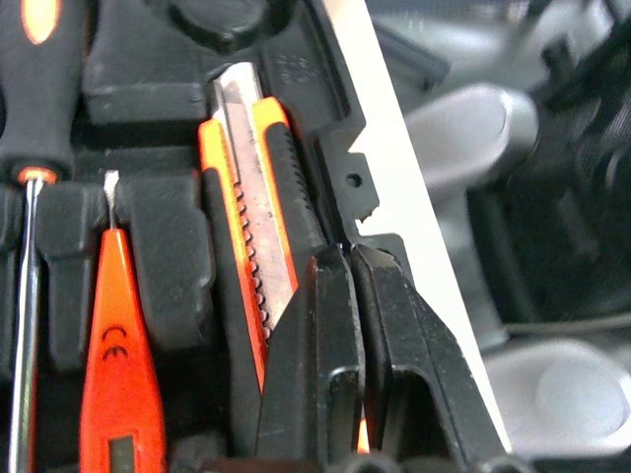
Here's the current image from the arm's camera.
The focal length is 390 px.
Query: How far from the camera would you say the spot at (224, 405) is, in millimetres? Answer in a sentence.
Result: The range from the camera to the spot at (224, 405) is 99 millimetres.
Query: What is the depth value of the spot at (599, 249), in millimetres? Answer in a sentence.
Result: Along the camera's viewing axis, the spot at (599, 249) is 300 millimetres out.
Query: Camera distance of the spot at (92, 449), in millimetres? Answer in a sentence.
Result: By my estimate, the spot at (92, 449) is 84 millimetres from the camera.
Query: Can you measure the spot at (126, 359) to the spot at (92, 449), in millimetres? Answer in a sentence.
Result: The actual distance between the spot at (126, 359) and the spot at (92, 449) is close to 20 millimetres.
Query: Say how much deeper the spot at (126, 359) sits than the spot at (300, 317). (Unit: millimetres) Answer in a sentence.
Result: From the camera, the spot at (126, 359) is more distant than the spot at (300, 317) by 23 millimetres.
Query: Give me the depth of the spot at (363, 218). (Unit: millimetres) Answer in a sentence.
Result: In camera coordinates, the spot at (363, 218) has a depth of 113 millimetres.
Query: Can you tell how far the spot at (133, 35) is from the camera, in millimetres? Answer in a sentence.
Result: The camera depth at the spot at (133, 35) is 123 millimetres.
